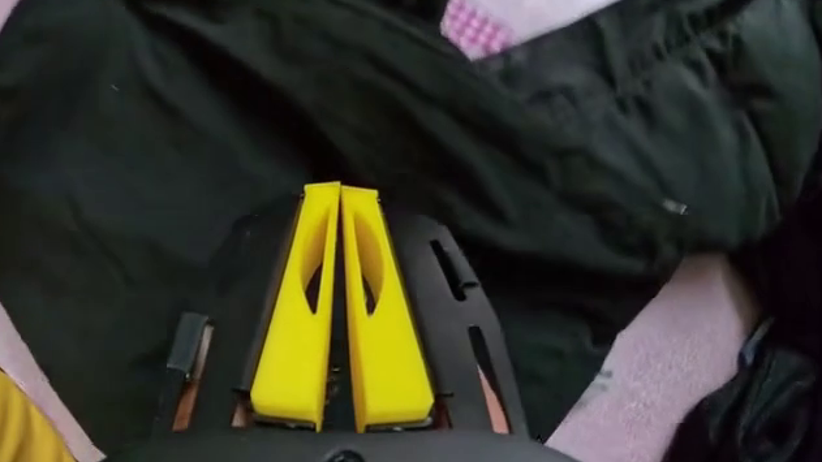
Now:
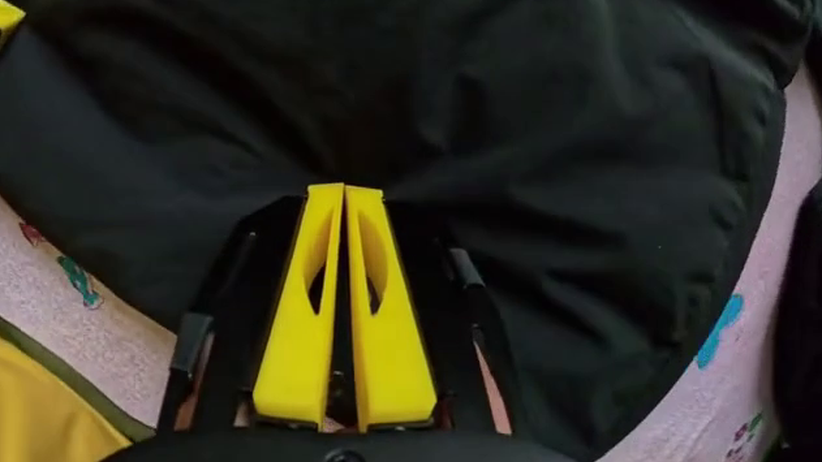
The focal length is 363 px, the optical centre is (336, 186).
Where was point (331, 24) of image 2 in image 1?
[179, 269]
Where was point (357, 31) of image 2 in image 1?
[192, 278]
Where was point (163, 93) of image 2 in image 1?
[98, 278]
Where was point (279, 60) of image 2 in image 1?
[152, 283]
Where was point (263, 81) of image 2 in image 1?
[144, 292]
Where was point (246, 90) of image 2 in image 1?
[137, 294]
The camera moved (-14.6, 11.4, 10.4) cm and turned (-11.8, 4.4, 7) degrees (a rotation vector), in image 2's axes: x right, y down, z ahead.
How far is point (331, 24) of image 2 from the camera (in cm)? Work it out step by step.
Same point in image 1: (179, 269)
Lens distortion: too large to triangulate
Estimated depth ≈ 18.2 cm
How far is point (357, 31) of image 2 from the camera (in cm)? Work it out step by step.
Same point in image 1: (192, 278)
Lens distortion: too large to triangulate
Estimated depth ≈ 18.2 cm
